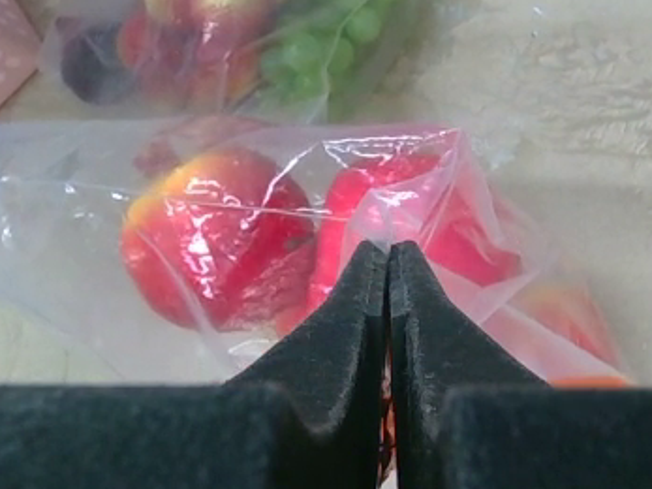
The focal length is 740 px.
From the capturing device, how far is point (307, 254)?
0.242 meters

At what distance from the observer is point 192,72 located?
1.202 feet

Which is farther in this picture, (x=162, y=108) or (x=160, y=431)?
(x=162, y=108)

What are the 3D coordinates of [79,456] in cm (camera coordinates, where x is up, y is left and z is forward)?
(-0.9, 1.1, 3.5)

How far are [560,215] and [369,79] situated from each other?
0.120 meters

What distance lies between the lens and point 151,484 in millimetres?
34

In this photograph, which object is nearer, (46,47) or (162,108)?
(162,108)

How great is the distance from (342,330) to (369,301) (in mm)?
12

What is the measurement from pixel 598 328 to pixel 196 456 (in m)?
0.323

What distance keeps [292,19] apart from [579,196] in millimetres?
166

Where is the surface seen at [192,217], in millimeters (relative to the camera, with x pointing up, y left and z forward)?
(9, 44, 249)

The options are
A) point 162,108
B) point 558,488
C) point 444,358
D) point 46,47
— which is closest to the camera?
point 558,488

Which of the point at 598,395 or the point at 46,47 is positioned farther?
the point at 46,47

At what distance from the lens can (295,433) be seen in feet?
0.136

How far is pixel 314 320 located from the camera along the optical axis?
10.4cm

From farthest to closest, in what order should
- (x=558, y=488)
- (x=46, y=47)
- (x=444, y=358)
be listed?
1. (x=46, y=47)
2. (x=444, y=358)
3. (x=558, y=488)

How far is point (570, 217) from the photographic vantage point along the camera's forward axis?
1.159ft

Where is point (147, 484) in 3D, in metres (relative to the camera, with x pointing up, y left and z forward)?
(-0.010, 0.008, 0.034)

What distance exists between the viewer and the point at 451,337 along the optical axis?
9.5 cm

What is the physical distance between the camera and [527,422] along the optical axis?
0.111 feet

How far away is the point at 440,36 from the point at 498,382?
13.28 inches

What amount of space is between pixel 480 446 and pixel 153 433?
1.5 cm

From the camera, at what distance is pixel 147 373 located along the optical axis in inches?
16.78
